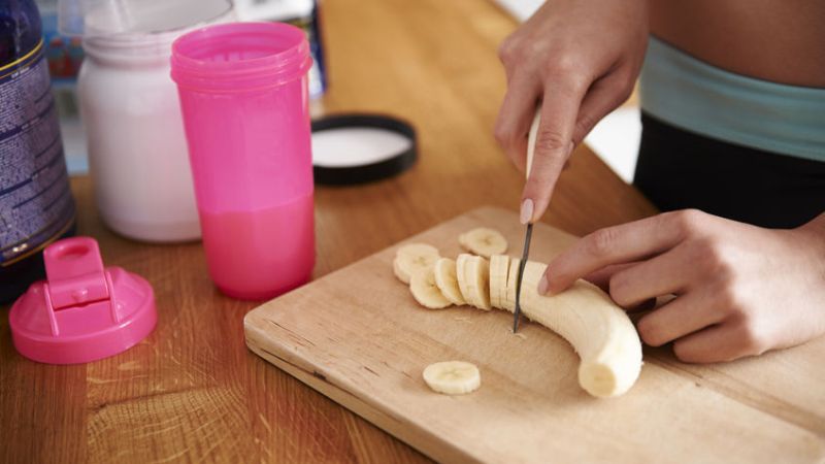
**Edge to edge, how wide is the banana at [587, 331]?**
1.3 in

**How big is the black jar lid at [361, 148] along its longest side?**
3.3 in

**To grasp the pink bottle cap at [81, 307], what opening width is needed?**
3.5 in

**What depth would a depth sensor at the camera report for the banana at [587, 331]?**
29.1 in

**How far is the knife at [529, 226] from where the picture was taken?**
30.5 in

